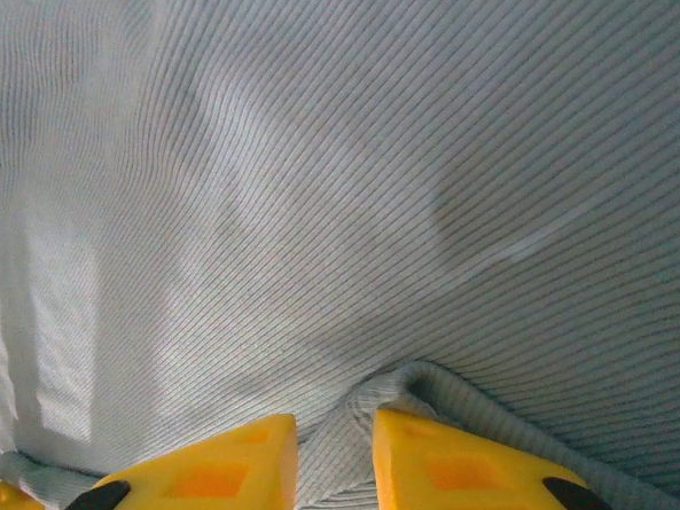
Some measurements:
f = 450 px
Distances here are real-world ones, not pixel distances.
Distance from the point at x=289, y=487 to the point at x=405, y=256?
4.8 centimeters
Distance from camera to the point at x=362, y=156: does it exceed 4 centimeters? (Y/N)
Y
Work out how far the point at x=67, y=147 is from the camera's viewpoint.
14.6 centimeters
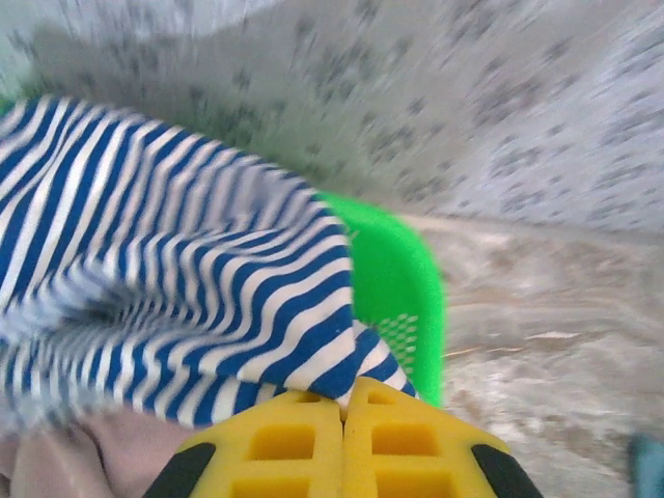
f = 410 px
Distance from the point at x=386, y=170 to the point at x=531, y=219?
20.9 centimeters
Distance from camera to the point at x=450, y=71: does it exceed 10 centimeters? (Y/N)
Y
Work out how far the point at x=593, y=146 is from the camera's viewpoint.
32.7 centimeters
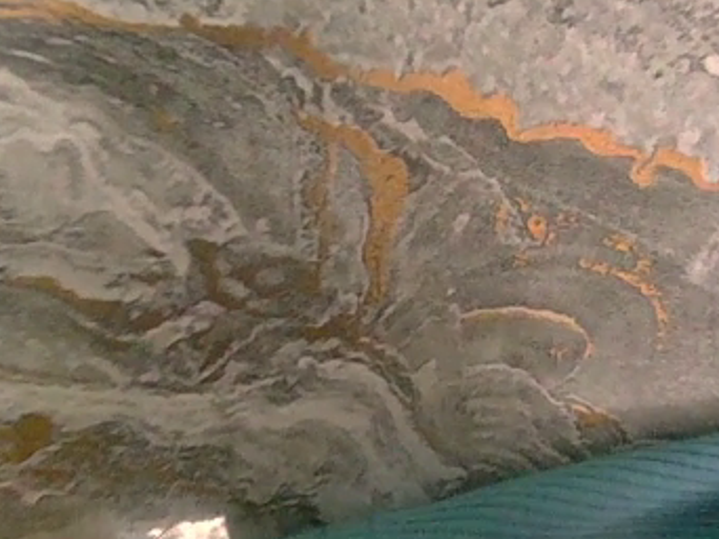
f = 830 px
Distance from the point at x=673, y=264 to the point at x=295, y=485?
5.3 centimeters
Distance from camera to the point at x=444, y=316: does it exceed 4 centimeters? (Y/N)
Y
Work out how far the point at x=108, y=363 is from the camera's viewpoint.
9.2 centimeters
